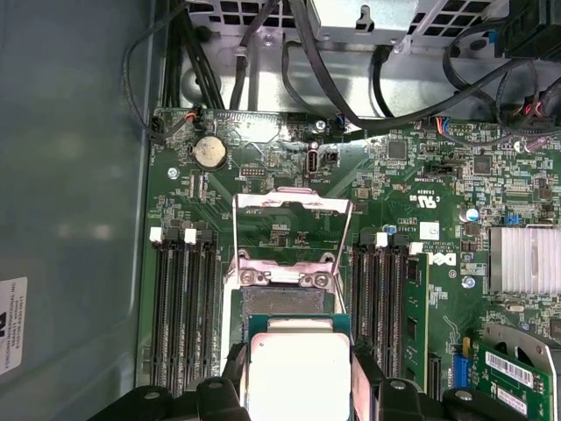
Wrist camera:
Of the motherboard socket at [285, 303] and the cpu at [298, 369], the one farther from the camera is the motherboard socket.
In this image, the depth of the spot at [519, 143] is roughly 0.236 meters.
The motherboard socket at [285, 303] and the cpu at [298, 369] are 0.074 meters apart.
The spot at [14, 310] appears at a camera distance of 0.116 meters.
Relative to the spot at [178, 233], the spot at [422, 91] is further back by 0.042 meters.
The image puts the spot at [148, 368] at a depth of 0.217 meters.
